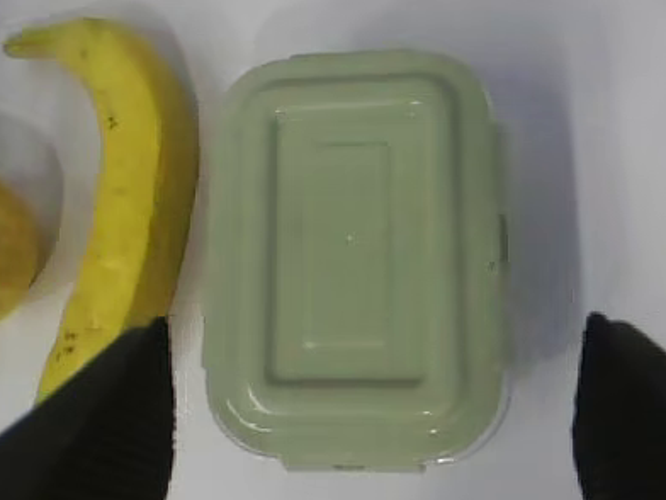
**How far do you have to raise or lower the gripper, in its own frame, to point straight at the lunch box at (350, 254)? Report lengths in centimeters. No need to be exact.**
It's 6 cm down.

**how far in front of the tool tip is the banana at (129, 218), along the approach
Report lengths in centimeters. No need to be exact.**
20 cm.

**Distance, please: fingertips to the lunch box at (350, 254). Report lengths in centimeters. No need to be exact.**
About 17 cm.

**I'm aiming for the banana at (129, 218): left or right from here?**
Pretty sure it's left.

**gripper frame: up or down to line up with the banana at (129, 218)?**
Move down.

